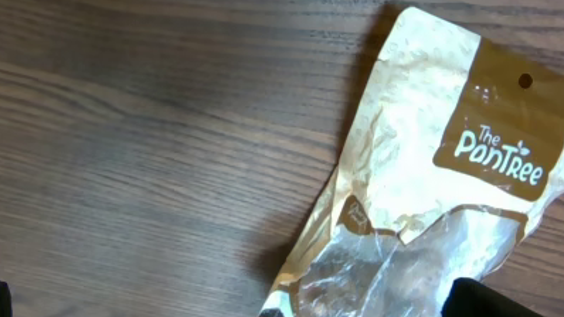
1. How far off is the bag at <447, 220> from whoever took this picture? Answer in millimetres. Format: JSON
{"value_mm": 266}
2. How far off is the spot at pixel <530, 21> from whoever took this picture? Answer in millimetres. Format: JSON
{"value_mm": 247}
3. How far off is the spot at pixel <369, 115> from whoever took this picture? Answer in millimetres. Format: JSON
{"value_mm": 246}
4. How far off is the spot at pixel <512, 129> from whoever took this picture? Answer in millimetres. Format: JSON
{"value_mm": 250}
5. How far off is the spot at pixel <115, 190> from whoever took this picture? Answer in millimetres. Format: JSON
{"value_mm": 268}
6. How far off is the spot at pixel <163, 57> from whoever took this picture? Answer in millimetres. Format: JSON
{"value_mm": 235}
